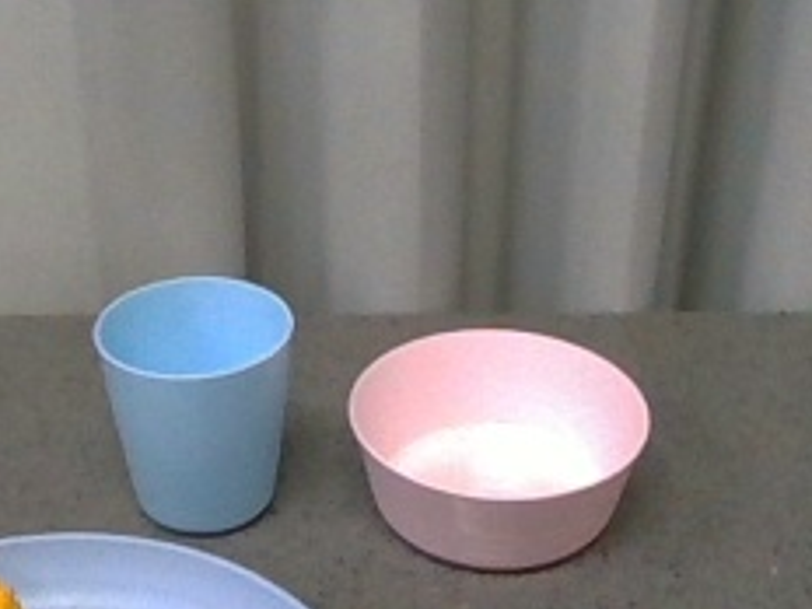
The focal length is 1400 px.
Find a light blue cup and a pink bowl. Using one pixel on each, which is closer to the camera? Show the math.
Light blue cup: pixel (208, 470), depth: about 53.7 cm
Pink bowl: pixel (505, 439), depth: about 60.4 cm
Depths: 53.7 < 60.4
Answer: light blue cup
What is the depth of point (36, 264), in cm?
70.2
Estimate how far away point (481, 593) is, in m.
0.525
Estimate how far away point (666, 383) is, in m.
0.656
